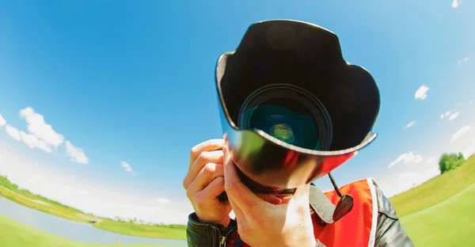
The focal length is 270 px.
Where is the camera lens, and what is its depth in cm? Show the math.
Location: (288, 116)
Edges: (245, 100), (331, 131)
Apparent size = sqrt((331 - 245)^2 + (131 - 100)^2) = 91 px
Actual size: about 7.4 cm
Distance from the camera = focal length * actual size / apparent size = 270 * 7.4 / 91 = 22.0 cm
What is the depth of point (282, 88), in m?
0.23
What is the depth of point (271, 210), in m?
0.22
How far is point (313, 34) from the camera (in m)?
0.20
